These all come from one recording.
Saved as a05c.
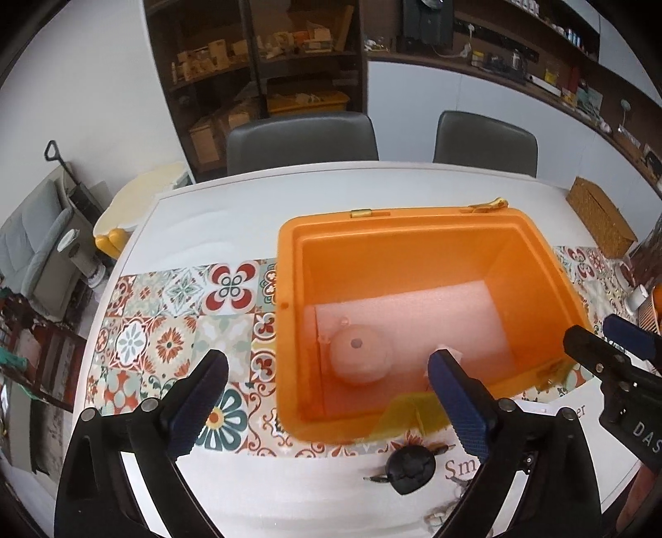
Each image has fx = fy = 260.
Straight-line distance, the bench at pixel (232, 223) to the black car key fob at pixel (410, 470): 488 millimeters.
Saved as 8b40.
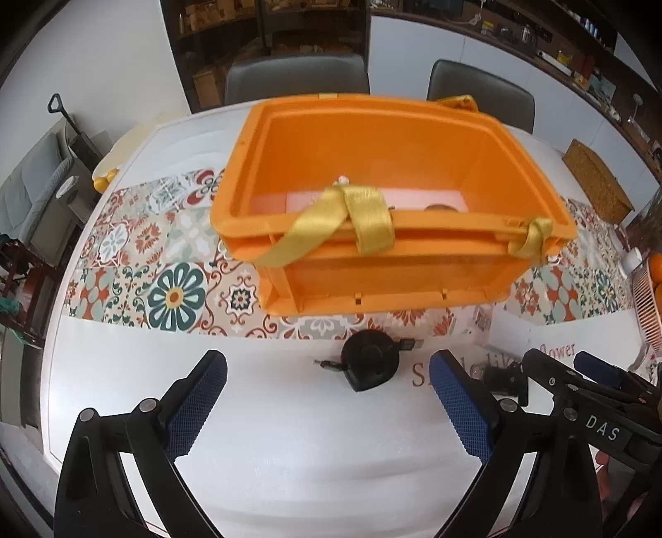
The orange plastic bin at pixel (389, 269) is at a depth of 207 millimeters.
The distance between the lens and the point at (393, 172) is 300 millimeters.
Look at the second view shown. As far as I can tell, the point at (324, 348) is 247 millimeters from the camera.
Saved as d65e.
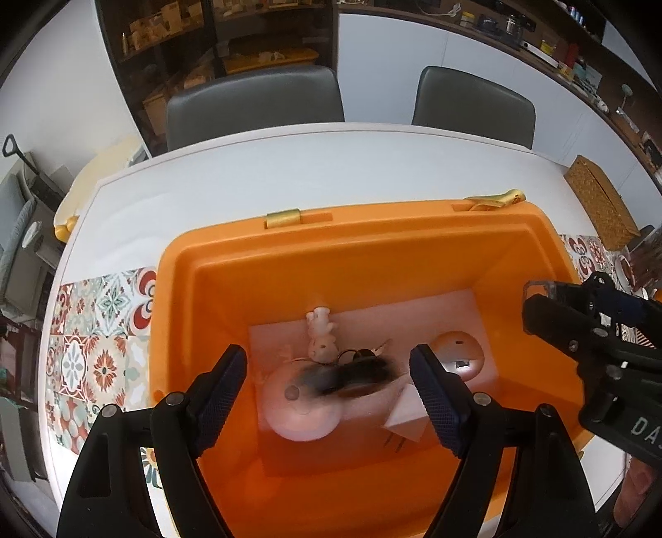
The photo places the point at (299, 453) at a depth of 195 millimeters.
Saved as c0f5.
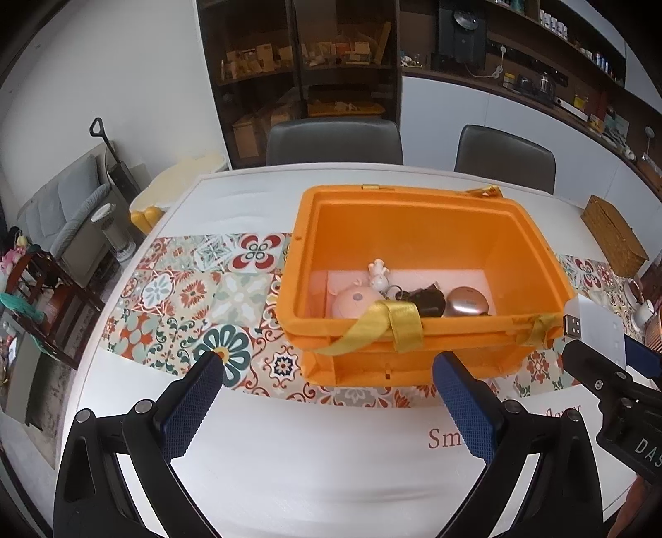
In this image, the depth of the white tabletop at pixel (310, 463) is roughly 228 millimeters.
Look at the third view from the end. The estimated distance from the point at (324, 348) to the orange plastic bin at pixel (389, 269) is 102 millimeters.
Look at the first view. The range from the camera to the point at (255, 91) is 907 millimeters.
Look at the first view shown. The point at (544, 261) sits 204 millimeters from the camera.
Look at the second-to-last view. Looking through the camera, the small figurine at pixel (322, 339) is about 219 millimeters away.
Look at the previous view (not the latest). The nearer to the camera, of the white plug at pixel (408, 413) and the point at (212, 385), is the point at (212, 385).
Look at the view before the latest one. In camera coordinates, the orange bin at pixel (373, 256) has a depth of 166 millimeters.
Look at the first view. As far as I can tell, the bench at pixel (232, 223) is 464 millimeters from the camera.
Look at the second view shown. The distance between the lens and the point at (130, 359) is 234 millimeters.
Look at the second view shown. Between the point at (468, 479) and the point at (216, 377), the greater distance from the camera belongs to the point at (468, 479).
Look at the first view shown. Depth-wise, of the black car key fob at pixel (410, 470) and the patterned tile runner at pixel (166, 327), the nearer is the black car key fob.
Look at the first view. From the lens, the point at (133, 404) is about 262 millimeters away.
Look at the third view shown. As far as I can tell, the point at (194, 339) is 129 millimeters from the camera.
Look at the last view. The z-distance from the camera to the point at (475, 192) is 263 millimeters.
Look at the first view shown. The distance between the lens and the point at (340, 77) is 1088 millimeters.
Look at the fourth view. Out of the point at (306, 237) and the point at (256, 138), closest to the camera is the point at (306, 237).
